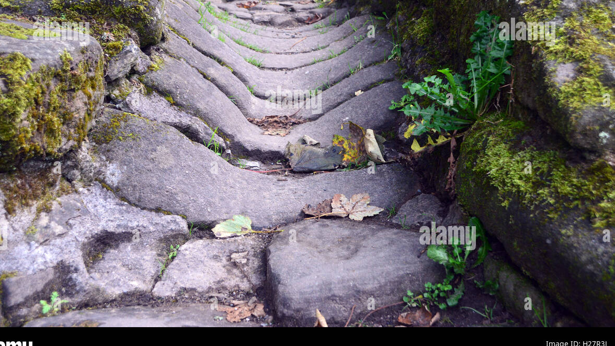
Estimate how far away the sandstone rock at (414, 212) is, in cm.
226.4
